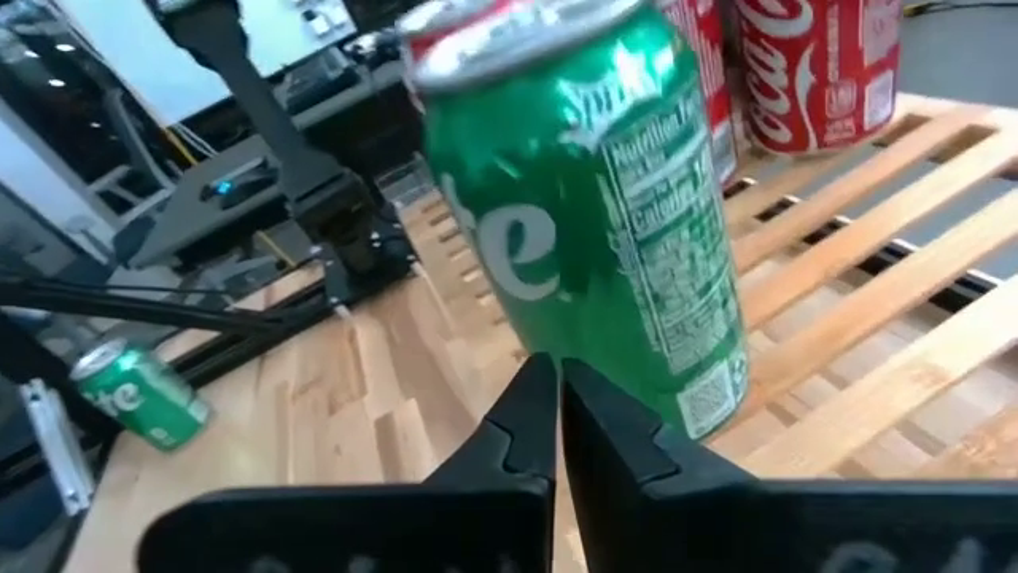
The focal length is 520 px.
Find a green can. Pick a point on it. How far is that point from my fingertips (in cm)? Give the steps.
Where the fingertips would meet: pixel (569, 374), depth ≈ 10.9 cm
Green can: pixel (605, 223), depth ≈ 11.9 cm
Forward = object depth − fingertip depth = 11.9 − 10.9 = 1.0 cm
Right of the fingertips ≈ 0.9 cm
Down from the fingertips ≈ -3.3 cm
Distance = √(forward² + right² + down²) = √(1.0² + 0.9² + (-3.3)²) = 3.6 cm
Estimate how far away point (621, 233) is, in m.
0.121
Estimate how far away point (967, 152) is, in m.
0.213
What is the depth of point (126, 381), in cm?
49.7
